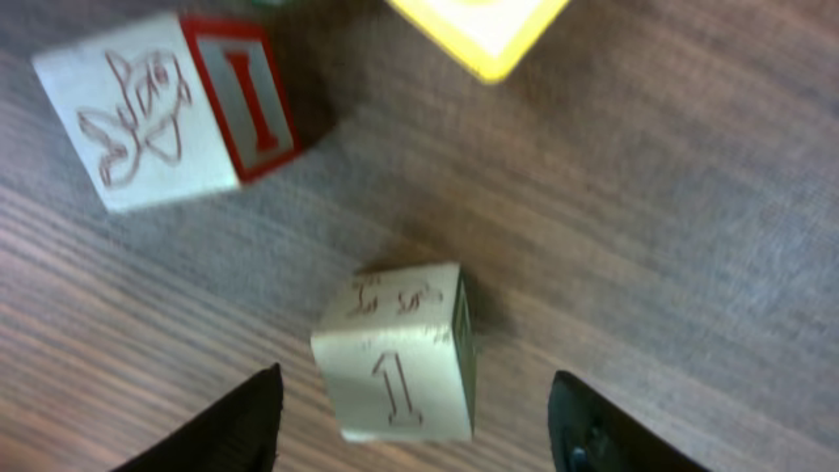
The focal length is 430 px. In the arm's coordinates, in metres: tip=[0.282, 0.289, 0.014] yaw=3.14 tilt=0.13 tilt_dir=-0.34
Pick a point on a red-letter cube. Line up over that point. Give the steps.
Red-letter cube: pixel (164, 105)
Going straight down, the gripper lands at: (414, 390)
Gap right in the picture ≈ -0.042 m
Gap up in the picture ≈ 0.061 m
Picture right, in the arm's axes = (cos(yaw), sin(yaw)) = (cos(3.14), sin(3.14)) = (-1.000, 0.002)
Picture up, in the arm's axes = (-sin(yaw), cos(yaw)) = (-0.002, -1.000)
Move = gap right × picture right + gap up × picture up = -0.042 × (-1.000, 0.002) + 0.061 × (-0.002, -1.000) = (0.042, -0.061) m
New position = tip + move = (0.282, 0.289) + (0.042, -0.061) = (0.324, 0.228) m
Length of the move = √(0.042² + (-0.061)²) = 0.074 m
Already lined up (within 0.02 m)? 0.074 ≥ 0.02, so no
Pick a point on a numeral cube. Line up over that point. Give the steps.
Numeral cube: pixel (395, 354)
Going straight down, the gripper lands at: (414, 390)
Gap right in the picture ≈ -0.003 m
Gap up in the picture ≈ 0.015 m
Picture right, in the arm's axes = (cos(yaw), sin(yaw)) = (cos(3.14), sin(3.14)) = (-1.000, 0.002)
Picture up, in the arm's axes = (-sin(yaw), cos(yaw)) = (-0.002, -1.000)
Move = gap right × picture right + gap up × picture up = -0.003 × (-1.000, 0.002) + 0.015 × (-0.002, -1.000) = (0.003, -0.015) m
New position = tip + move = (0.282, 0.289) + (0.003, -0.015) = (0.285, 0.274) m
Length of the move = √(0.003² + (-0.015)²) = 0.015 m
Already lined up (within 0.02 m)? 0.015 < 0.02, so yes
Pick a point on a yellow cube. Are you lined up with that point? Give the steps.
Yellow cube: pixel (479, 28)
Going straight down, the gripper lands at: (414, 390)
Gap right in the picture ≈ 0.010 m
Gap up in the picture ≈ 0.073 m
Picture right, in the arm's axes = (cos(yaw), sin(yaw)) = (cos(3.14), sin(3.14)) = (-1.000, 0.002)
Picture up, in the arm's axes = (-sin(yaw), cos(yaw)) = (-0.002, -1.000)
Move = gap right × picture right + gap up × picture up = 0.010 × (-1.000, 0.002) + 0.073 × (-0.002, -1.000) = (-0.010, -0.073) m
New position = tip + move = (0.282, 0.289) + (-0.010, -0.073) = (0.272, 0.216) m
Length of the move = √((-0.010)² + (-0.073)²) = 0.074 m
Lined up (within 0.02 m)? 0.074 ≥ 0.02, so no
